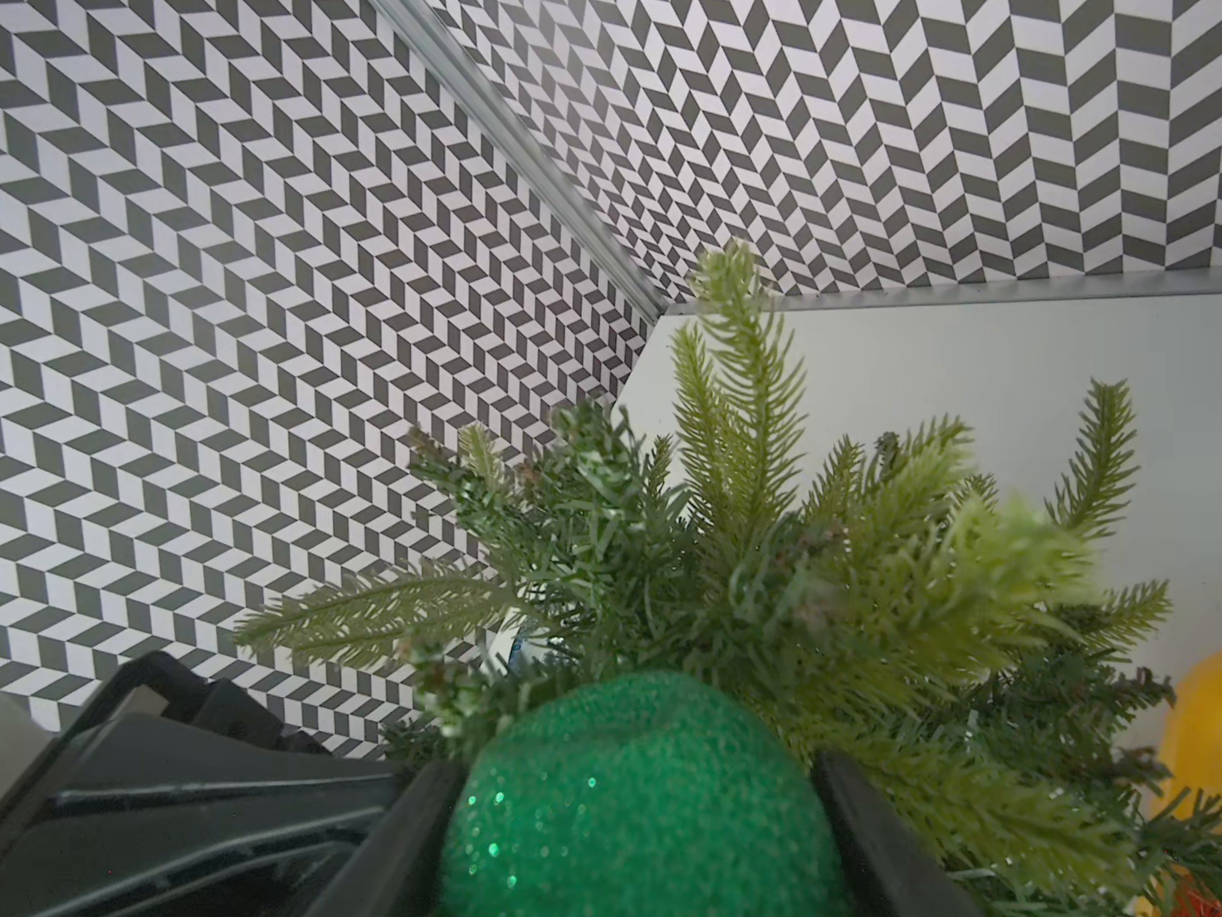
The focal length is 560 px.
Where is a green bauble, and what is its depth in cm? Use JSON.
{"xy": [638, 816], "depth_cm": 6.7}
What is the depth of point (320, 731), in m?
0.693
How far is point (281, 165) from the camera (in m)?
0.554
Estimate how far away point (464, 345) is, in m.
0.708
